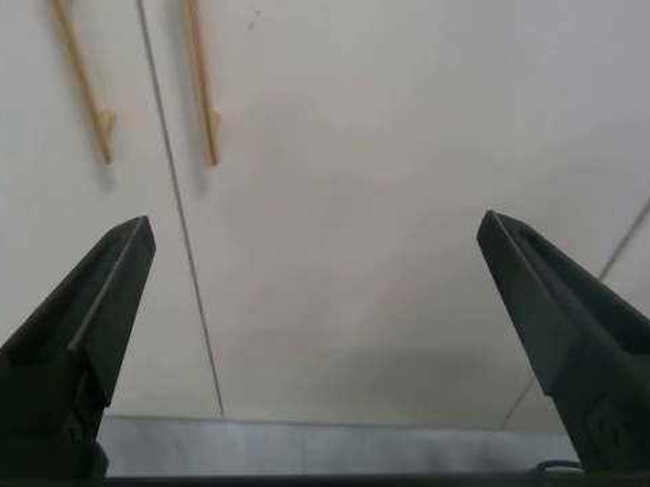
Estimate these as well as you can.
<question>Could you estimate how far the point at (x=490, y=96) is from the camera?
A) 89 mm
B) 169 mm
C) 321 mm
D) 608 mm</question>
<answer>C)</answer>
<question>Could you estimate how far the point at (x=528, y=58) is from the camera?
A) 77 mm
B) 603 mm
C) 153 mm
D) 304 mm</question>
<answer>D)</answer>
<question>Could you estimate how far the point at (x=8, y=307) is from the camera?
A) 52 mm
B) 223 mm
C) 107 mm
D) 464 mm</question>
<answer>D)</answer>
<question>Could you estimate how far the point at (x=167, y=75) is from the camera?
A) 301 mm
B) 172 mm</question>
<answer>A)</answer>
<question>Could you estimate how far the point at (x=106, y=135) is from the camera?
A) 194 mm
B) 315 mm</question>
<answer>B)</answer>
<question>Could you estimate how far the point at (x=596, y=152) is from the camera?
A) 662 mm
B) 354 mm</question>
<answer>B)</answer>
